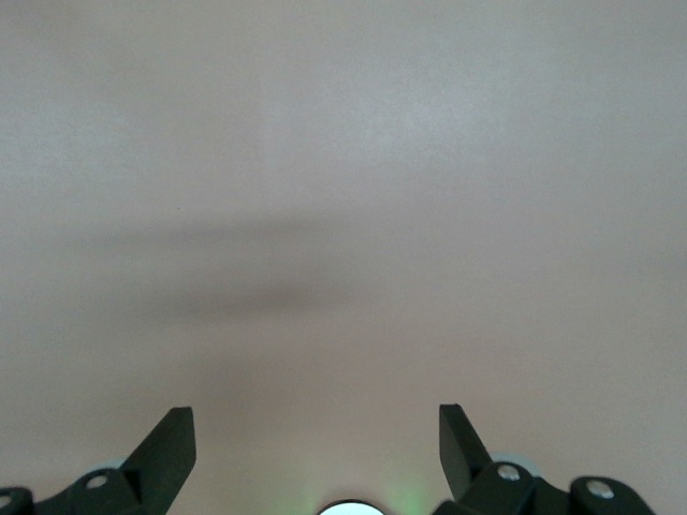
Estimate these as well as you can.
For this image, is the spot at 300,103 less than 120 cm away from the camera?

yes

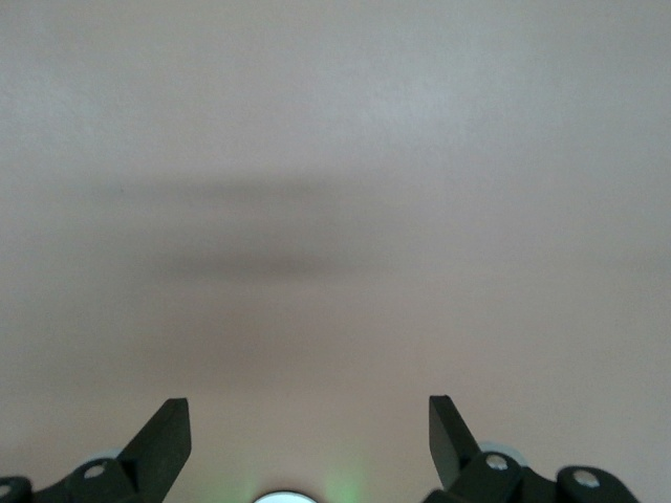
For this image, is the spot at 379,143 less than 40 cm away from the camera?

no

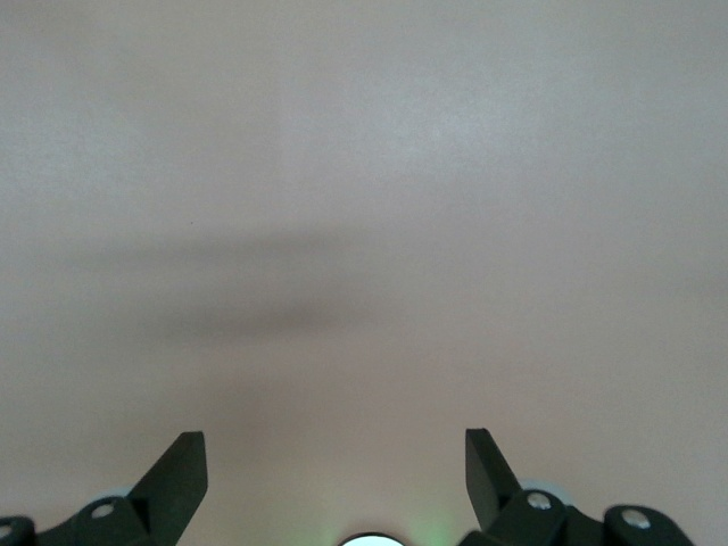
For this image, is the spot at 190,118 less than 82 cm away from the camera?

yes

